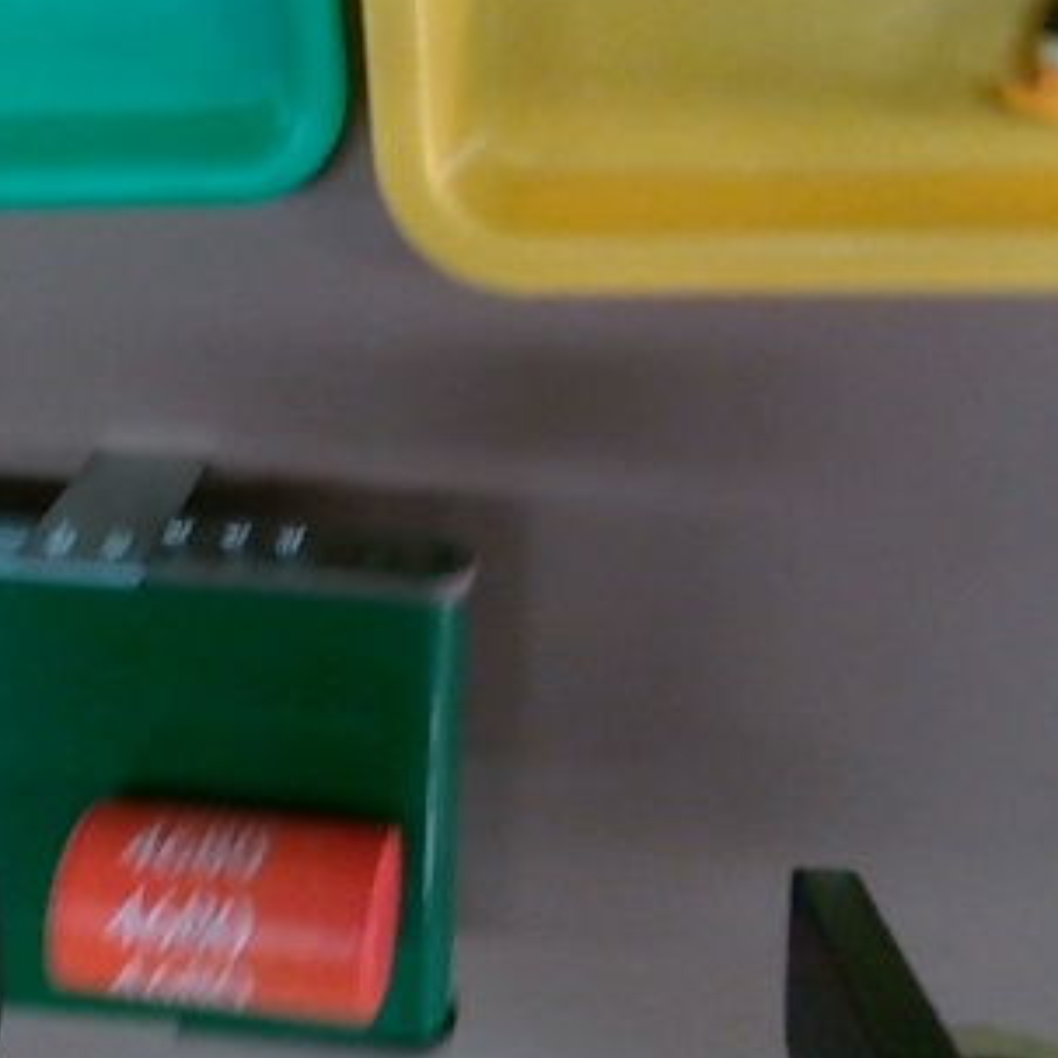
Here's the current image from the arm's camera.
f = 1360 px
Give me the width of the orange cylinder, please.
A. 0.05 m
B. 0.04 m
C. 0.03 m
A.
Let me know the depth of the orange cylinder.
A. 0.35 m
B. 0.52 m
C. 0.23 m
A.
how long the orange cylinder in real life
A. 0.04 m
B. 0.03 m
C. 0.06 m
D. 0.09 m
D.
